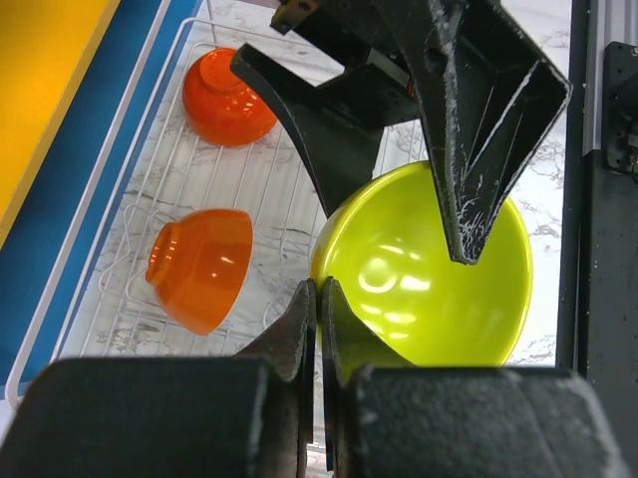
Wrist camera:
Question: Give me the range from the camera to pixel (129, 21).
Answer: about 48 cm

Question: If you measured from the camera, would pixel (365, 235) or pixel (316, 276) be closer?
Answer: pixel (316, 276)

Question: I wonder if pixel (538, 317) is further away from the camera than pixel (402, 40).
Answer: yes

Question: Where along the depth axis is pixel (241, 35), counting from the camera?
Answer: about 50 cm

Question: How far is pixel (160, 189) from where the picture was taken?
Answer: about 44 cm

